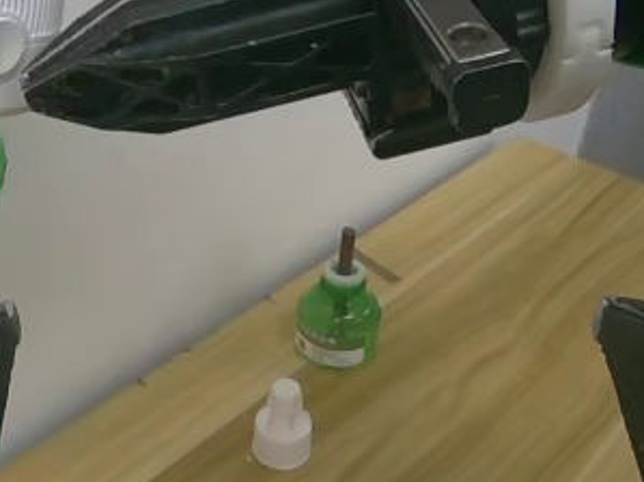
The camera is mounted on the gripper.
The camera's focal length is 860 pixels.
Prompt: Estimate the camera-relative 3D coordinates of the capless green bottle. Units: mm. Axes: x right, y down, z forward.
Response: (52, 31, 467)

